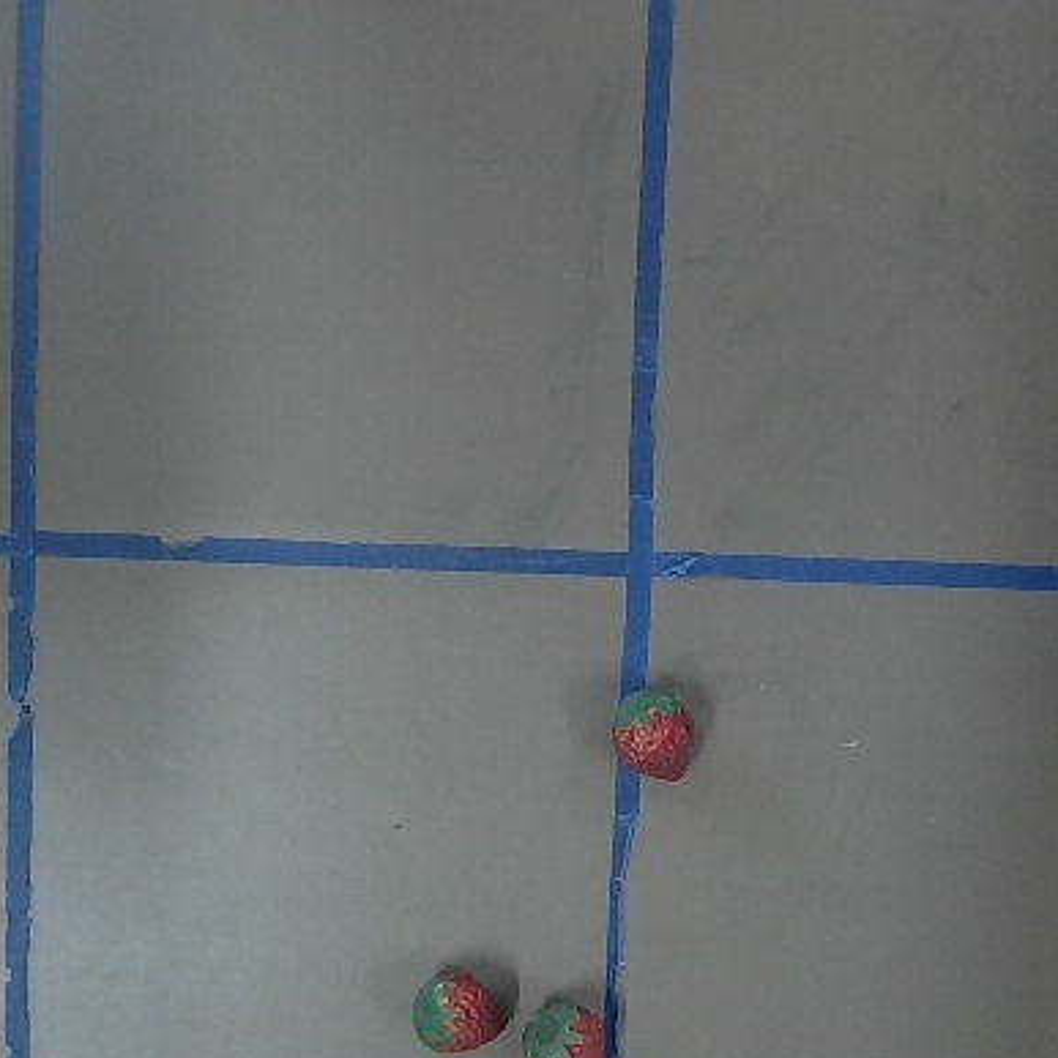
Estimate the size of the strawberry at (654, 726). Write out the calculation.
Real size ≈ 3.2 cm
Edges: (645, 773), (662, 690)
Size in pixels = √((662 - 645)² + (773 - 690)²) = 85 px
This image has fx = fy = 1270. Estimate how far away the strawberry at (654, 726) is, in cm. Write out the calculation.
Depth = focal length × real size / size in pixels = 1270 × 3.2 / 85 = 47.8 cm
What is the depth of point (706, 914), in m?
0.51
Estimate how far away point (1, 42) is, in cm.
48.3
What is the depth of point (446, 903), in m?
0.51
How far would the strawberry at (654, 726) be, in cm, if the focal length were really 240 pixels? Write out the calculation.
Depth = focal length × real size / size in pixels = 240 × 3.2 / 85 = 9.0 cm
